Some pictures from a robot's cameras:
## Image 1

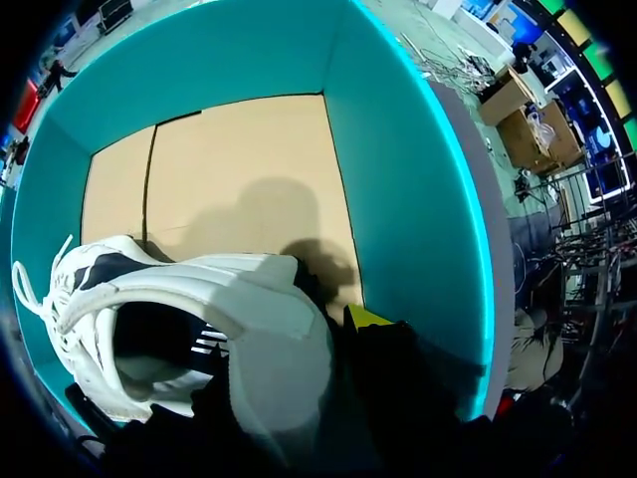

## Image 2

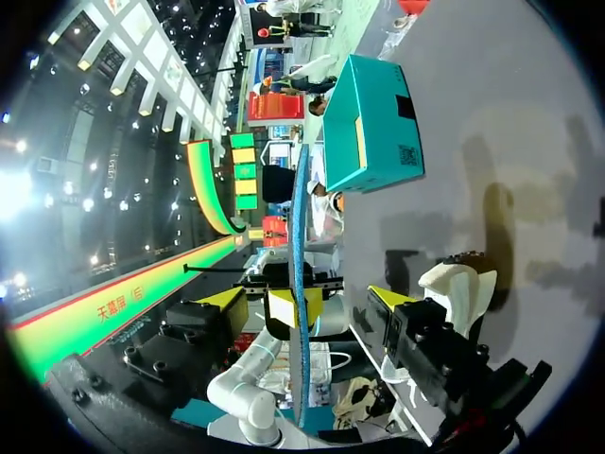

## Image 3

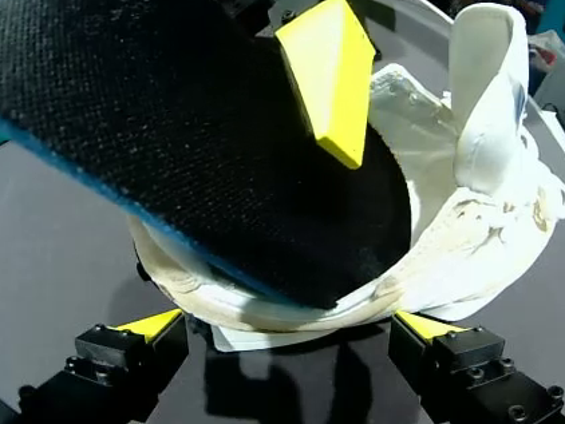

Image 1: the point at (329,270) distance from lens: 18 cm
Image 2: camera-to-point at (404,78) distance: 36 cm
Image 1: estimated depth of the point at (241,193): 18 cm
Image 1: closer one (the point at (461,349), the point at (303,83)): the point at (461,349)
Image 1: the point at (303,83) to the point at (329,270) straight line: 20 cm
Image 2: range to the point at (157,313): 464 cm
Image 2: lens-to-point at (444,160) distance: 29 cm
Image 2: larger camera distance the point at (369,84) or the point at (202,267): the point at (202,267)
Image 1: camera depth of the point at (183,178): 17 cm
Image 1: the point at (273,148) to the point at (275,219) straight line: 7 cm
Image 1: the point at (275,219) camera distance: 18 cm
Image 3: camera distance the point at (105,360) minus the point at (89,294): -11 cm
